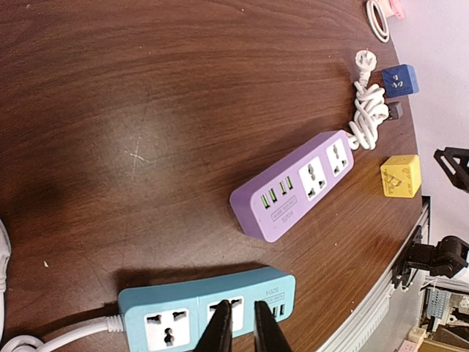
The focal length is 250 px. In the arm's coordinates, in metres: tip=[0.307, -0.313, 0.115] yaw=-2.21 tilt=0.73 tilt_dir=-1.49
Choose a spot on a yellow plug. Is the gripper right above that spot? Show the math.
Yellow plug: at (401, 176)
Where the gripper would land: (165, 252)
Gap right in the image ≈ 0.368 m
Gap up in the image ≈ 0.074 m
Image right, in the arm's axes = (cos(yaw), sin(yaw)) = (cos(-2.21), sin(-2.21)) = (-0.597, -0.803)
Image up, in the arm's axes = (-sin(yaw), cos(yaw)) = (0.803, -0.597)
Move = gap right × image right + gap up × image up = 0.368 × (-0.597, -0.803) + 0.074 × (0.803, -0.597) = (-0.160, -0.340) m
Target = tip + move = (0.307, -0.313) + (-0.160, -0.340) = (0.147, -0.653) m
Length of the move = √((-0.160)² + (-0.340)²) = 0.376 m
Lined up (within 0.02 m)? 0.376 ≥ 0.02, so no
